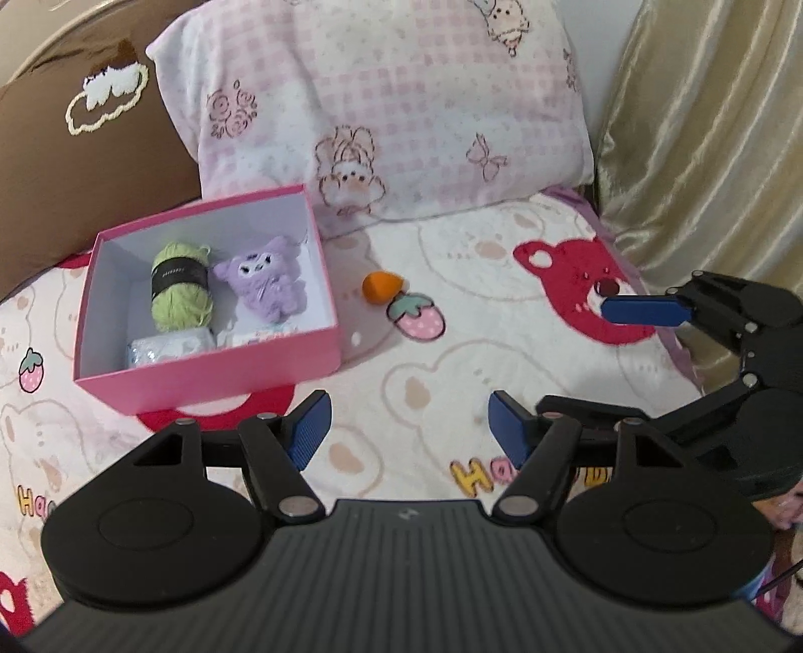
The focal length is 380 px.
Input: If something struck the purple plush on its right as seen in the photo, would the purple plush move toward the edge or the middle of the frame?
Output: the edge
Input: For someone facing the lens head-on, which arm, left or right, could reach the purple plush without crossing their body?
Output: right
